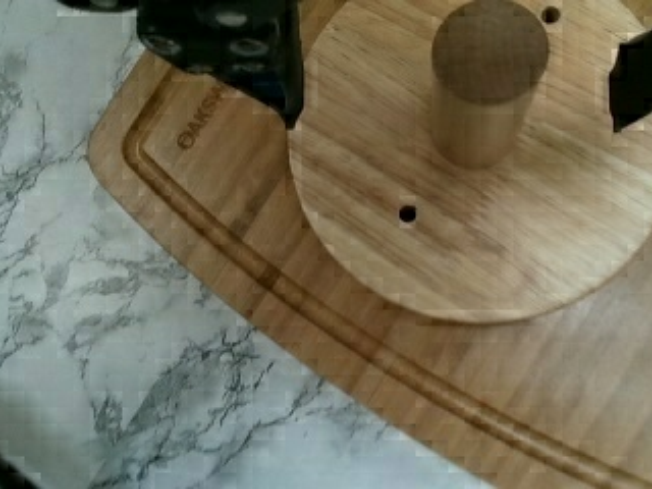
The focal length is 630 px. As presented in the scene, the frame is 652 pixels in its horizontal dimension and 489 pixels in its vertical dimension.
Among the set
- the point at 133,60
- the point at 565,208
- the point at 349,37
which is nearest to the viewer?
the point at 565,208

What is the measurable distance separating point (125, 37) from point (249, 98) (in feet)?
0.27

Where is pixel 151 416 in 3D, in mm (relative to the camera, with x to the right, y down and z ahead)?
(-77, 76, 282)

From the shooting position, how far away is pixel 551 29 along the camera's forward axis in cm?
23.3

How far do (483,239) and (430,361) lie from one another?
2.14 inches

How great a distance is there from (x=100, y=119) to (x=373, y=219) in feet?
0.45

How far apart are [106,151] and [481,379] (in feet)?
0.62

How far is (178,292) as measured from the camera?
287mm

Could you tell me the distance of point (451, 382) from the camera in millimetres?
245

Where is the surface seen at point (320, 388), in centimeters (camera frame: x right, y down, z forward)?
(-0.2, 6.1, 27.0)

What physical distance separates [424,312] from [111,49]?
20.2 centimetres

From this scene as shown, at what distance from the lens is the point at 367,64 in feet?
0.79

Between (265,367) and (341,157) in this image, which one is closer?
(341,157)

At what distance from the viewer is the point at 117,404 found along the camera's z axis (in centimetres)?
28.6

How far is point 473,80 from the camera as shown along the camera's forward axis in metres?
0.17

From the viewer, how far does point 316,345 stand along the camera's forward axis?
0.835ft

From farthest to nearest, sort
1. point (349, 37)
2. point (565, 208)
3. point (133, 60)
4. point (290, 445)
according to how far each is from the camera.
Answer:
1. point (133, 60)
2. point (290, 445)
3. point (349, 37)
4. point (565, 208)

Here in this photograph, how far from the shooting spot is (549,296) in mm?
221

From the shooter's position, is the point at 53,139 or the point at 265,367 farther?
the point at 53,139

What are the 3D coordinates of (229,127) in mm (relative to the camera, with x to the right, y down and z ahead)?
(-42, -51, 274)

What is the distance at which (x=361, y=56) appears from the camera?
24.2 cm

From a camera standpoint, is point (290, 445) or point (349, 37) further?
point (290, 445)

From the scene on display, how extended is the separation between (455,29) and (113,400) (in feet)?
0.71
